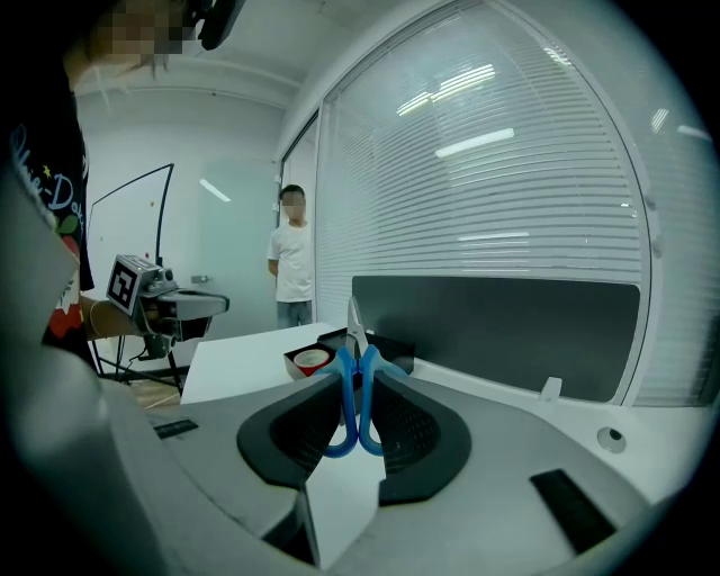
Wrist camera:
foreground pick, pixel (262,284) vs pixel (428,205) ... pixel (428,205)
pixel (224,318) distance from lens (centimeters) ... 139.6
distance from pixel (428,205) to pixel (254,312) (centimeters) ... 174.8
